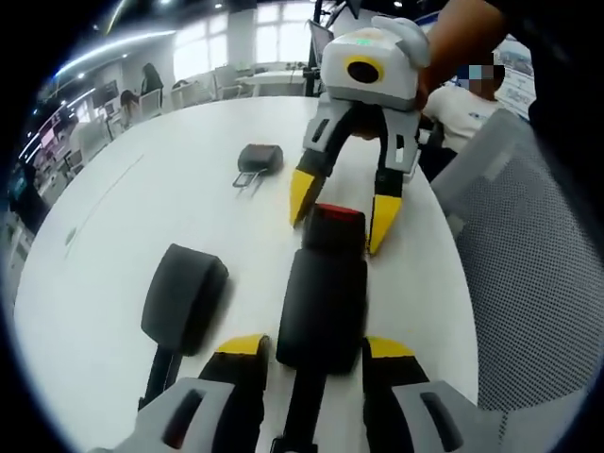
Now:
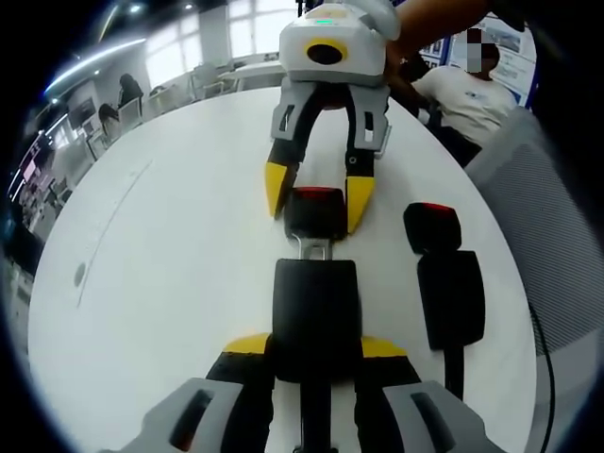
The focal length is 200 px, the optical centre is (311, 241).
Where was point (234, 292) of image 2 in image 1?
[150, 258]
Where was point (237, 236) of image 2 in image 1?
[168, 219]
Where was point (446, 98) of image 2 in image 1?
[449, 119]
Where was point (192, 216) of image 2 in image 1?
[149, 201]
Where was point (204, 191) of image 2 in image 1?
[165, 182]
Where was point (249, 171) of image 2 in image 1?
[201, 169]
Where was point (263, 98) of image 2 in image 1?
[254, 106]
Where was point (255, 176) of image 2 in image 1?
[203, 173]
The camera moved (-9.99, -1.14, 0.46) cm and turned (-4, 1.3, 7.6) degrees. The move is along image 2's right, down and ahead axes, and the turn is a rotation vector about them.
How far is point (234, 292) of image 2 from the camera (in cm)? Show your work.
In image 1: (150, 258)
Lens distortion: too large to triangulate
Depth by eye ~ 14.3 cm
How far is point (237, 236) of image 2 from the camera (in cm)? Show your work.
In image 1: (168, 219)
Lens distortion: too large to triangulate
Depth by eye ~ 17.2 cm
